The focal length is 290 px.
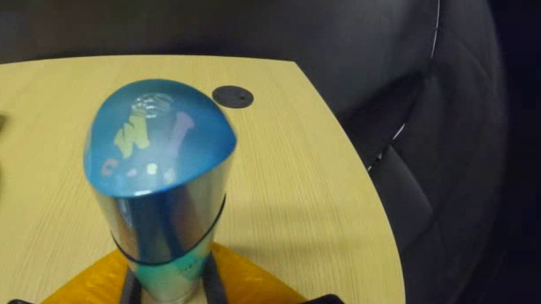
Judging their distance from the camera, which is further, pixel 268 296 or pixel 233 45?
pixel 233 45

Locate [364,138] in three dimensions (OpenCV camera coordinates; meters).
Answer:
(0.268, -0.040, 0.787)

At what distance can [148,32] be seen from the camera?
0.48 metres

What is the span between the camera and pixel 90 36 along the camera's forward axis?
1.481 feet

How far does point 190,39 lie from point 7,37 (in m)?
0.42

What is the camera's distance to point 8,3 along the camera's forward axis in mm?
331

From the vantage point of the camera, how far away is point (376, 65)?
2.022 feet

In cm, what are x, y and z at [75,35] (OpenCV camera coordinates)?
(-37.3, -27.6, 44.0)

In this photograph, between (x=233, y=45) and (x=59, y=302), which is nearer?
(x=59, y=302)

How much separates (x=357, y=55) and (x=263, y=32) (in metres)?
0.22

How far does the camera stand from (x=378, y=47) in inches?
23.02

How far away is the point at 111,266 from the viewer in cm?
10.4

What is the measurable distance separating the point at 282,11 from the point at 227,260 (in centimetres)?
52.0

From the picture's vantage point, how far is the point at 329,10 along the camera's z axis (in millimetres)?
510

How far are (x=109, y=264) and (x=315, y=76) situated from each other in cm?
59.5

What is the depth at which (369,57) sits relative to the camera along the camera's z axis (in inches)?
23.60
